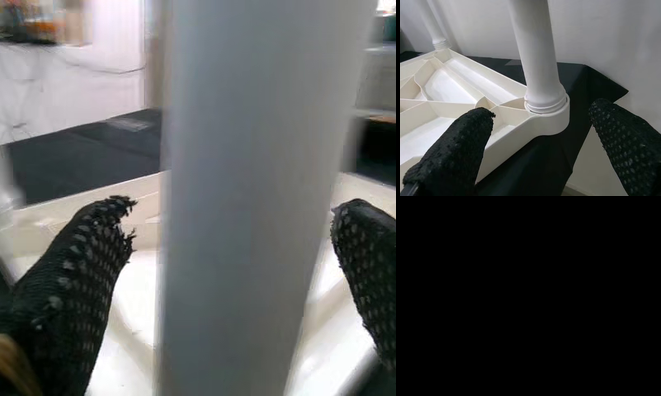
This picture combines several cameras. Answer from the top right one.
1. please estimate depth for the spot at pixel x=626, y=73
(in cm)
Estimated at 33.6 cm.
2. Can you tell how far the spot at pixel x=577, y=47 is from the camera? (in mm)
It's 363 mm away.
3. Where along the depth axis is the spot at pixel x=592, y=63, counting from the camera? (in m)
It's 0.365 m away.
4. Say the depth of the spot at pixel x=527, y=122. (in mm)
Roughly 182 mm.
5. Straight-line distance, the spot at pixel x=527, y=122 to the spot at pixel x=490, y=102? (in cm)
I'd say 7.6 cm.
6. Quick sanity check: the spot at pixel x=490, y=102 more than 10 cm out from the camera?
yes
